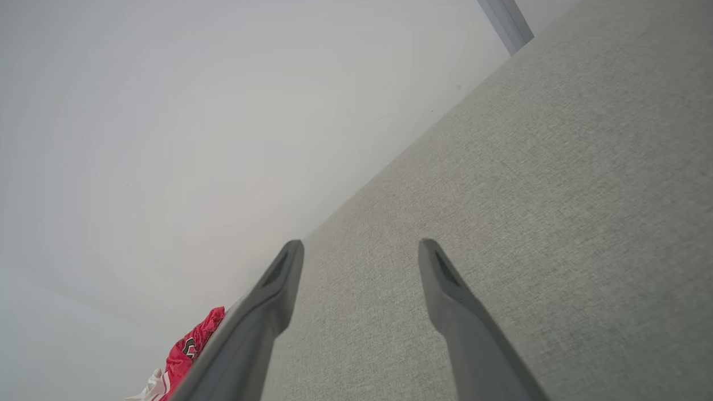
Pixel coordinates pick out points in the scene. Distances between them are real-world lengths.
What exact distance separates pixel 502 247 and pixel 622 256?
2.62 inches

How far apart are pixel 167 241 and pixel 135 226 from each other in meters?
0.08

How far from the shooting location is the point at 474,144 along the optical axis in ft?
0.99

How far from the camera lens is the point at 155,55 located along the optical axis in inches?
20.20

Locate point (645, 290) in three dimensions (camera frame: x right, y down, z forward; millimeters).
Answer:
(142, 44, 133)

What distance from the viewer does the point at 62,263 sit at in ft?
2.50

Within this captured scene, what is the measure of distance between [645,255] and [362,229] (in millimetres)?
265

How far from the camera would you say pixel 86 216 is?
2.247ft

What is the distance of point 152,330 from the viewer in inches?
36.38

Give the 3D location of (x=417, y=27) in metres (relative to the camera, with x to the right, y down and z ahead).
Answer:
(0.112, -0.318, 0.512)

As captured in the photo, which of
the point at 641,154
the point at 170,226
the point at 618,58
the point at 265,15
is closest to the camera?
the point at 641,154

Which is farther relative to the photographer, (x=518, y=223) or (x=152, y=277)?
(x=152, y=277)

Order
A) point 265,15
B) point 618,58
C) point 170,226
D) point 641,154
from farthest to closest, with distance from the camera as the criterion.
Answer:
point 170,226, point 265,15, point 618,58, point 641,154

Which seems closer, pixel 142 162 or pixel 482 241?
pixel 482 241

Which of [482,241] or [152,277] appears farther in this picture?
[152,277]

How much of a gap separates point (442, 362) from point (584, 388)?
0.259 ft

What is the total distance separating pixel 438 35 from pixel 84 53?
2.207 ft

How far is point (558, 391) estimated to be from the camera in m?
0.14

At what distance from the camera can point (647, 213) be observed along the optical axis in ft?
0.49

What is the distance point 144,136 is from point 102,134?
3.60 inches

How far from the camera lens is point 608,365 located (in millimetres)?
128

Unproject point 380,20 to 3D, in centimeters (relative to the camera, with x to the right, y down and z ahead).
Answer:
(4.3, -32.6, 50.3)

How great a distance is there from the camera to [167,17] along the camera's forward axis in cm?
48.5
